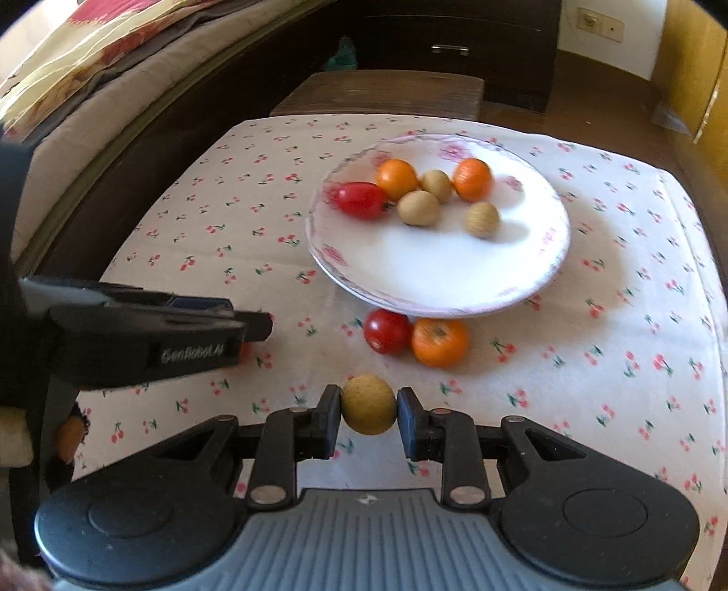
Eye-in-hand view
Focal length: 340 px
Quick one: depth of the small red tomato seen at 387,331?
0.19 m

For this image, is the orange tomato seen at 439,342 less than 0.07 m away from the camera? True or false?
false

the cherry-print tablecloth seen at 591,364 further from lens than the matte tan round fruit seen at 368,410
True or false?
true

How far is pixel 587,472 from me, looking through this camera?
0.06 m

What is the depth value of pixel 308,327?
0.22 m

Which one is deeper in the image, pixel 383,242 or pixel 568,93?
pixel 568,93

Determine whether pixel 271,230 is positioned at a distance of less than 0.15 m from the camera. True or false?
false

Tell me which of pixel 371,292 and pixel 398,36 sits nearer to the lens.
pixel 371,292

